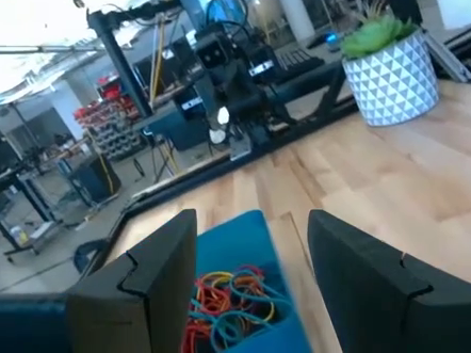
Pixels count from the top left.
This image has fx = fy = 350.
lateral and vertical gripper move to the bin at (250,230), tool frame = right by 22 millimeters, down by 157 millimeters
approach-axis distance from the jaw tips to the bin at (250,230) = 259 millimeters
